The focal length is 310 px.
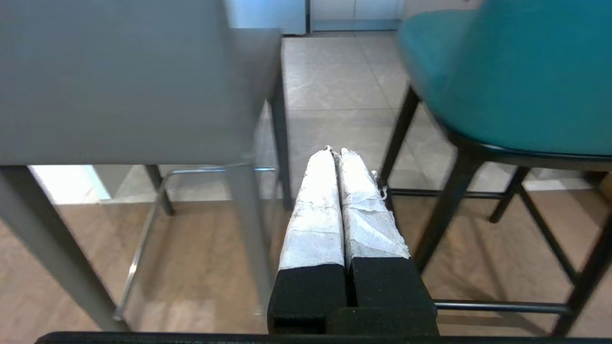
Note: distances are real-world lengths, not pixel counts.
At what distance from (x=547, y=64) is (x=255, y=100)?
0.32 m

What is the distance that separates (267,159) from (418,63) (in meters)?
0.82

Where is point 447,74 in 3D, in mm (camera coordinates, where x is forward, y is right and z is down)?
(381, 171, -125)

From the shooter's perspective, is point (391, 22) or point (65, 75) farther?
point (391, 22)

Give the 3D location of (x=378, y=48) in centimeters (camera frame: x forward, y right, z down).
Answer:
(205.7, 46.7, -84.7)

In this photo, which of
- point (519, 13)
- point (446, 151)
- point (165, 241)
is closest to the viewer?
point (519, 13)

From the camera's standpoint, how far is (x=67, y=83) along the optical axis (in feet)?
0.98

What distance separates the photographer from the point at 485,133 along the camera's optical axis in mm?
367

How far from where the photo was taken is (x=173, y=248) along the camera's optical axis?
2.965 feet

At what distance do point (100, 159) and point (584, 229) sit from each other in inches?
49.51

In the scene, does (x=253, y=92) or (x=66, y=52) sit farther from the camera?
(x=253, y=92)

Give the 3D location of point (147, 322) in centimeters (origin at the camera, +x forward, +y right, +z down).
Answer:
(74.5, -39.2, 35.5)

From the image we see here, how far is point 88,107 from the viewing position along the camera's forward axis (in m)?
0.32

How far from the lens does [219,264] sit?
0.86 meters

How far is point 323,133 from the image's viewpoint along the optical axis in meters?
1.35

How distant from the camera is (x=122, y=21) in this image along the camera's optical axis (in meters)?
0.26

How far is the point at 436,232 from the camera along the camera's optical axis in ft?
1.70

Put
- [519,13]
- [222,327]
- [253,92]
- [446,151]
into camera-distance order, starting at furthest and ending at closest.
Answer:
[446,151]
[222,327]
[253,92]
[519,13]

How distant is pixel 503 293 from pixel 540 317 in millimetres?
89

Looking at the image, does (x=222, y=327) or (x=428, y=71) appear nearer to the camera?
(x=428, y=71)

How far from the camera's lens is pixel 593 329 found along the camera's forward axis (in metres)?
0.73

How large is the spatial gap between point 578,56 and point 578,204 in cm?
100.9

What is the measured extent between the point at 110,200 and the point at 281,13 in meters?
1.72
